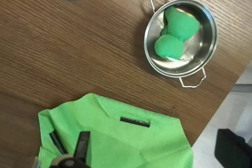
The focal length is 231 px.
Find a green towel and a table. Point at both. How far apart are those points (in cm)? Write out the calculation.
Green towel: at (122, 144), depth ≈ 39.5 cm
Table: at (40, 63), depth ≈ 34.7 cm
Gap across the image ≈ 18.0 cm
Depth gap = 39.5 - 34.7 = 4.8 cm
Straight-line distance = √(gap across the image² + depth gap²) = √(18.0² + 4.8²) = 18.6 cm
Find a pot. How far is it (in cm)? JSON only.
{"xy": [199, 50], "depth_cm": 34.9}
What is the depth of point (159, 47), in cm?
32.4
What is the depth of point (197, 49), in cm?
34.9
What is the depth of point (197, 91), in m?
0.379
